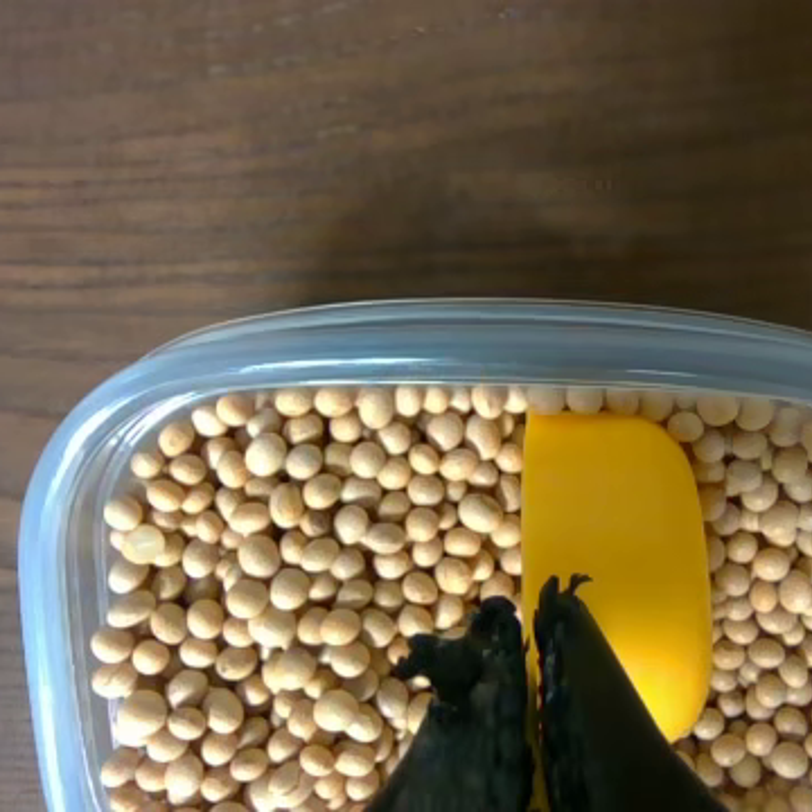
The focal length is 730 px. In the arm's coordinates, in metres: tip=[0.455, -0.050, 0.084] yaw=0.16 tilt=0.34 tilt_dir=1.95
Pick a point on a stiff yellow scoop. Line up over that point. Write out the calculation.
Stiff yellow scoop: at (610, 488)
Where the gripper would land: (525, 579)
Offset right in the picture ~ 0.014 m
Offset up in the picture ~ 0.019 m
Picture right, in the arm's axes = (cos(yaw), sin(yaw)) = (cos(0.16), sin(0.16)) = (0.987, 0.159)
Picture up, in the arm's axes = (-sin(yaw), cos(yaw)) = (-0.159, 0.987)
Move = offset right * picture right + offset up * picture up = 0.014 * (0.987, 0.159) + 0.019 * (-0.159, 0.987) = (0.011, 0.021) m
Goal = tip + move = (0.455, -0.050) + (0.011, 0.021) = (0.466, -0.029) m
Distance to move = sqrt(0.011**2 + 0.021**2) = 0.024 m
Lined up before moving (within 0.02 m)? 0.024 >= 0.02, so no
